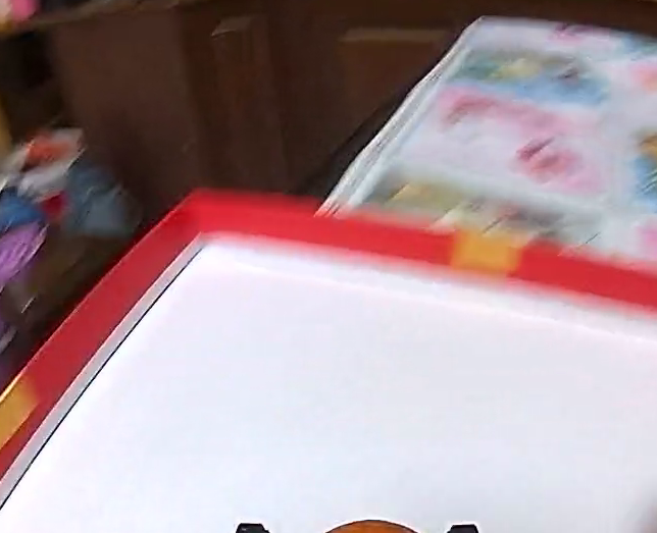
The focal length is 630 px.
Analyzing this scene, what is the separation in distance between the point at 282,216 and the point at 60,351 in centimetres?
10.4

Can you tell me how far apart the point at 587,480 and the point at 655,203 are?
212mm

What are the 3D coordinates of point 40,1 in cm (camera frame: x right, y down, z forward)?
(-73.3, -71.0, 140.4)

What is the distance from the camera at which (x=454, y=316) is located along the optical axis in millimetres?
241

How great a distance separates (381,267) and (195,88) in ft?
4.174

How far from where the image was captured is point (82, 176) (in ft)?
4.952

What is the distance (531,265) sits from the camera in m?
0.233

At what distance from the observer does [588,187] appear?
0.341m

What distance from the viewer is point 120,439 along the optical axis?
199mm

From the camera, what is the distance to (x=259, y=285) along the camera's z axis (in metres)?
0.264

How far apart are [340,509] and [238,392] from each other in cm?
6.0

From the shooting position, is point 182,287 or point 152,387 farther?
point 182,287

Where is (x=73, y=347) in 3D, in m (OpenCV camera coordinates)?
(-0.094, 0.027, 0.218)

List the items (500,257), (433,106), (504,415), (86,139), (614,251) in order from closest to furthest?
(504,415), (500,257), (614,251), (433,106), (86,139)

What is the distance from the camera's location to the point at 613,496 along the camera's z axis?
16.7 cm

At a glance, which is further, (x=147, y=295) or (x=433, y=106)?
(x=433, y=106)

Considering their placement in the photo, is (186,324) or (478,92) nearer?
(186,324)

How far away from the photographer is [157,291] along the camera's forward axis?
263mm

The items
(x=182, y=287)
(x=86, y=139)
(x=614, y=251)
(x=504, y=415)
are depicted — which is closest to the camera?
(x=504, y=415)

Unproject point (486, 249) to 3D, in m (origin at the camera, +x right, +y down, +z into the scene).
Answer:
(0.060, -0.008, 0.237)

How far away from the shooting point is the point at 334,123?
1514mm

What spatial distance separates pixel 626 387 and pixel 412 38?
4.060 ft
